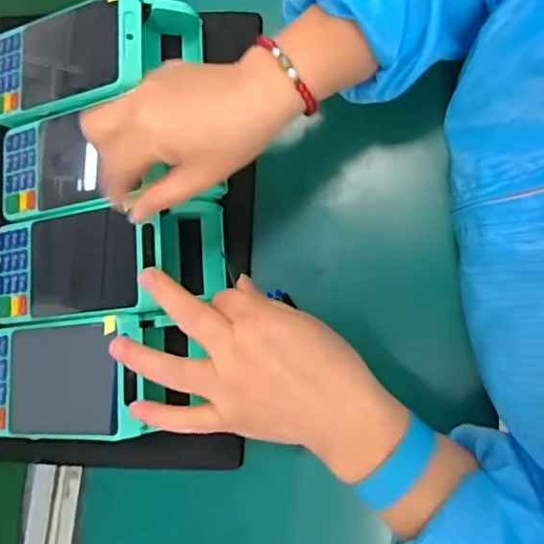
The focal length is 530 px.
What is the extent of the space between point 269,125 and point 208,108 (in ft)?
0.117

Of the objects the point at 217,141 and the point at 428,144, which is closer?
the point at 217,141

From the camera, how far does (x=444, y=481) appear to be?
0.311 m

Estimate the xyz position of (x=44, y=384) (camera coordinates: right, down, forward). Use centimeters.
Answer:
(-15.0, 7.2, 41.2)

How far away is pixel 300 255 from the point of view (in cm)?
41.5

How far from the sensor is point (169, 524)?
474 millimetres

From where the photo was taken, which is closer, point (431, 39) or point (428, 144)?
point (431, 39)

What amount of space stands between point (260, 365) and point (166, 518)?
21.8 centimetres

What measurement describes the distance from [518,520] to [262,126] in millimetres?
254

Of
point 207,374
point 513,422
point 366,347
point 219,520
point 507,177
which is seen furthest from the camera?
point 219,520

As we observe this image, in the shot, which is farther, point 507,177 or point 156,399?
point 156,399

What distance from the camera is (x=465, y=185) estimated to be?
0.963 feet

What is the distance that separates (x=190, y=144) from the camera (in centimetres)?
30.4

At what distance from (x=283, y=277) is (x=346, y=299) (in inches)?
2.15

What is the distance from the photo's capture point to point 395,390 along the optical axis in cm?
39.2

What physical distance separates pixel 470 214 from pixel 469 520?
0.531 ft

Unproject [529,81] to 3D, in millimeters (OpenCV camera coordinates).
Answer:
(133, -98, 247)

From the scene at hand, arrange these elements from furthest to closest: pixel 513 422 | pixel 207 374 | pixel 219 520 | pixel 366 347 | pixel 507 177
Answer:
pixel 219 520, pixel 366 347, pixel 207 374, pixel 513 422, pixel 507 177

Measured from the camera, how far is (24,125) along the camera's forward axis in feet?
1.424

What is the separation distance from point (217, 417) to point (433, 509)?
13.1cm

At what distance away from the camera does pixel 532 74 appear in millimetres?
245

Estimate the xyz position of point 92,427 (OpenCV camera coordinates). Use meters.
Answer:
(-0.110, 0.095, 0.386)

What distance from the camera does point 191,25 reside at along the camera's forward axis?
40.8 centimetres
